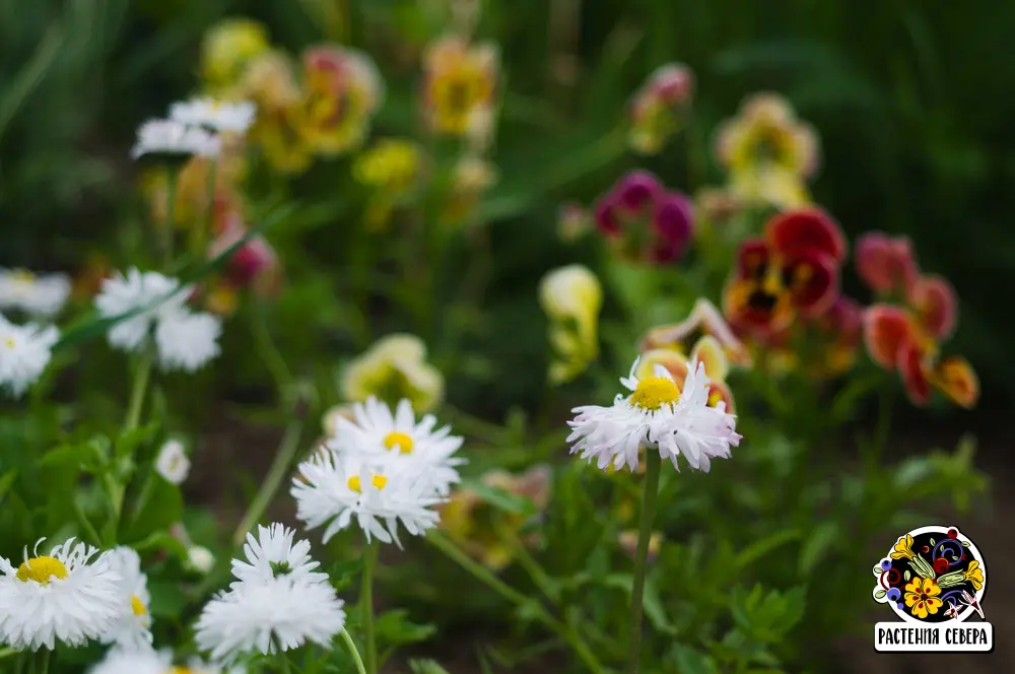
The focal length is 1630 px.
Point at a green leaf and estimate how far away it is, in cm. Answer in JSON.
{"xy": [186, 279], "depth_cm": 47.9}
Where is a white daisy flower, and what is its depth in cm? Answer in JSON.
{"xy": [657, 422], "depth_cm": 38.3}
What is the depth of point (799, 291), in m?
0.53
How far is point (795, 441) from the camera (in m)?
0.56
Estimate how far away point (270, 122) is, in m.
0.70
